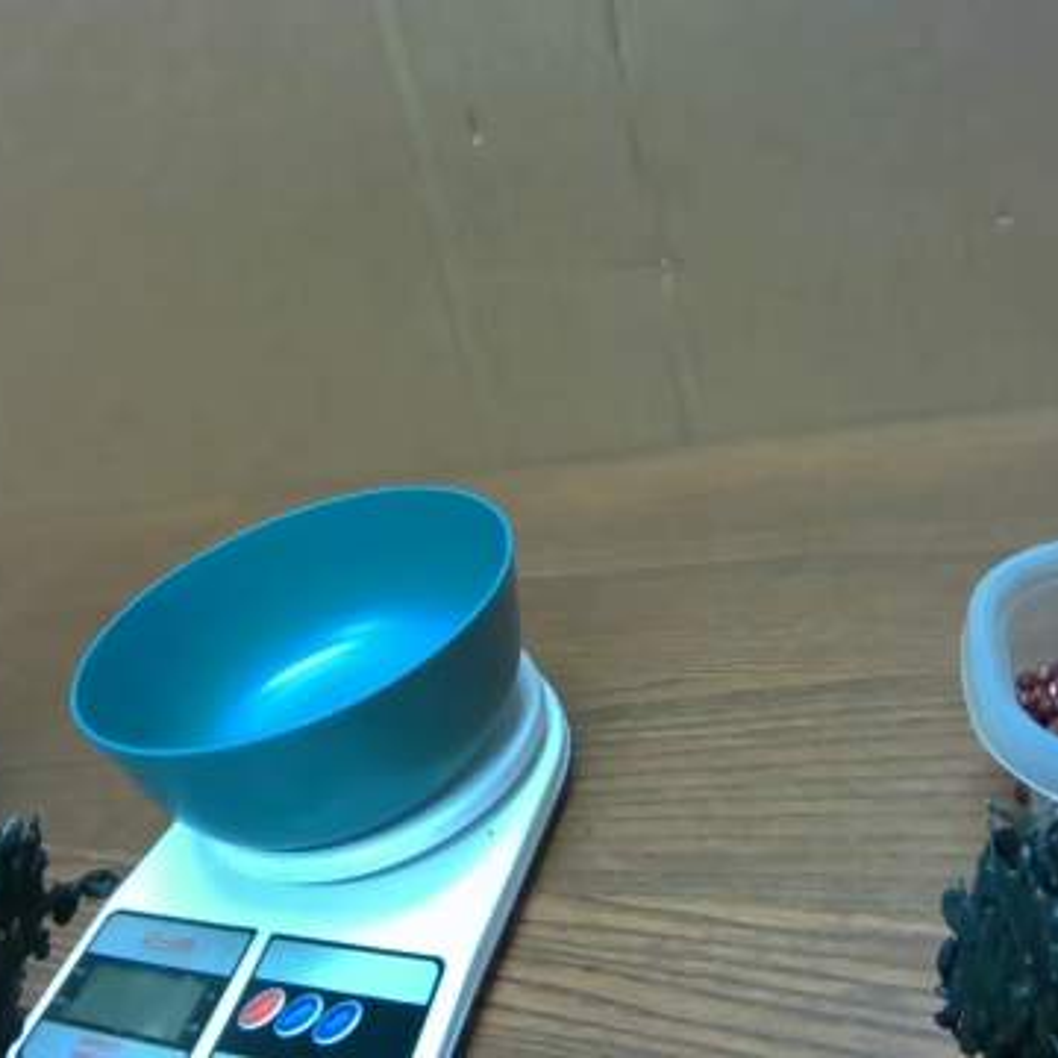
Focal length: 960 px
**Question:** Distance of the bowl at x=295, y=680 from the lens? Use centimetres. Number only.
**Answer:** 41.8

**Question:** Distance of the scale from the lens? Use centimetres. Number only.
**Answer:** 31.5

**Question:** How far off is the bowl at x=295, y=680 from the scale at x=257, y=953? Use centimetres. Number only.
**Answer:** 12.7

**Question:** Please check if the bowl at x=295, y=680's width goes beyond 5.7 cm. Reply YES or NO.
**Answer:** YES.

